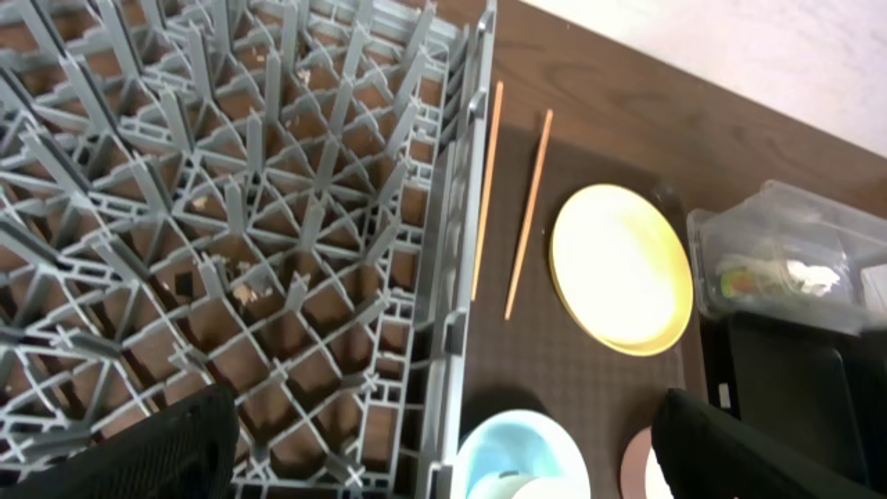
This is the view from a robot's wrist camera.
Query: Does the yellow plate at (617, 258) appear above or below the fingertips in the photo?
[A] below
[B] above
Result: [B]
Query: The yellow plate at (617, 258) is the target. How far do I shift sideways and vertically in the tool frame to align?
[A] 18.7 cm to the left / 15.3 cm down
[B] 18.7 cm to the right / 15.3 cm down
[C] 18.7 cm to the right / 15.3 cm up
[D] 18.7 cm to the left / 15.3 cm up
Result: [B]
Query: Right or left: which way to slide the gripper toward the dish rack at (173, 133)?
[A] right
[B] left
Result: [B]
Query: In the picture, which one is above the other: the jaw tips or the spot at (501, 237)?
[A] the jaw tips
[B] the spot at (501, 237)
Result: [B]
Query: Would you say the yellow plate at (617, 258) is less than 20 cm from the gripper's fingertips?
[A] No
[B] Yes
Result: [A]
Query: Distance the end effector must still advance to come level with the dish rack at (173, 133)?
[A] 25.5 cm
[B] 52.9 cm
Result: [A]
